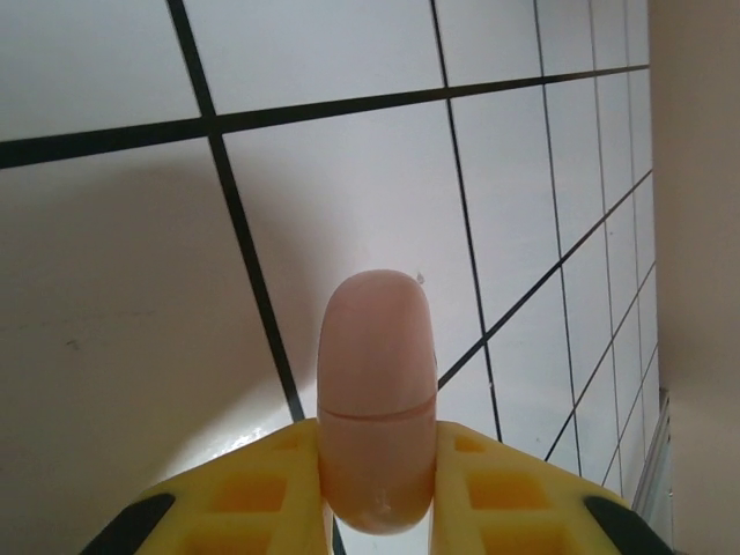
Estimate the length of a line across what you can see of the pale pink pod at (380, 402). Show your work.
Real span ≈ 2.0 cm
Endpoints: (317, 402), (435, 402)
Span in the image = 435 - 317 = 118 px
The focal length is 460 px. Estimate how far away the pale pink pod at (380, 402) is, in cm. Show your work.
Distance from the camera = focal length * real span / span in the image = 460 * 2.0 / 118 = 7.8 cm
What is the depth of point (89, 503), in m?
0.08
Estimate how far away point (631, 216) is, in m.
0.40
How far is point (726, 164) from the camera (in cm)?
48.2
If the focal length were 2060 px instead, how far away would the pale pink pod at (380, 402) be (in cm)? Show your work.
Distance from the camera = focal length * real span / span in the image = 2060 * 2.0 / 118 = 34.9 cm
